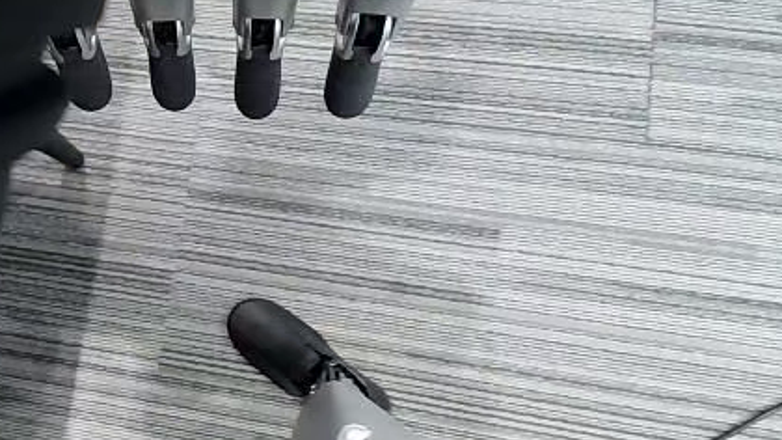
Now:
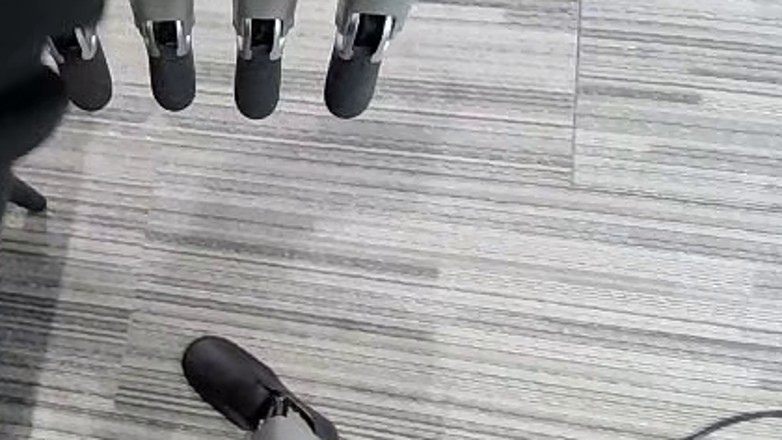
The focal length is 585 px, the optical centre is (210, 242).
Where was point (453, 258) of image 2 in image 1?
[516, 218]
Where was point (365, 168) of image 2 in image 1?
[422, 122]
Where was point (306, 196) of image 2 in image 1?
[357, 153]
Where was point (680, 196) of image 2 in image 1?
[763, 153]
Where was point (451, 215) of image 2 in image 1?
[514, 172]
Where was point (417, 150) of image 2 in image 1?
[478, 102]
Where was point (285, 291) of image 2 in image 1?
[334, 252]
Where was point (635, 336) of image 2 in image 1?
[712, 302]
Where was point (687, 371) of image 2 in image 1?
[767, 340]
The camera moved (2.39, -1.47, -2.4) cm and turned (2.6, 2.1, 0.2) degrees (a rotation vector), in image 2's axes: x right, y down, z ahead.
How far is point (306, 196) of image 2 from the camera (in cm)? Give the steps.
Match in image 1: (357, 153)
Lens distortion: small
Without the rotation = (357, 153) rotated by (-2.6, -2.1, -0.2) degrees = (333, 180)
Disparity in x = 333 - 306 = 27 px
Pixels from centre = 333 - 210 = 123 px
Depth = (focal length · move right - pixels from centre · move ahead) / disparity = (585 · 2.39 - 123 · (-2.4)) / 27 = (1398.15 - (-295.2)) / 27 = 1693.35 / 27 = 62.7 cm
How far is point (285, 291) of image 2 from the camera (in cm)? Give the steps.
Match in image 1: (334, 252)
Lens distortion: small
Without the rotation = (334, 252) rotated by (-2.6, -2.1, -0.2) degrees = (312, 278)
Disparity in x = 312 - 285 = 27 px
Pixels from centre = 312 - 210 = 102 px
Depth = (focal length · move right - pixels from centre · move ahead) / disparity = (585 · 2.39 - 102 · (-2.4)) / 27 = (1398.15 - (-244.8)) / 27 = 1642.95 / 27 = 60.9 cm
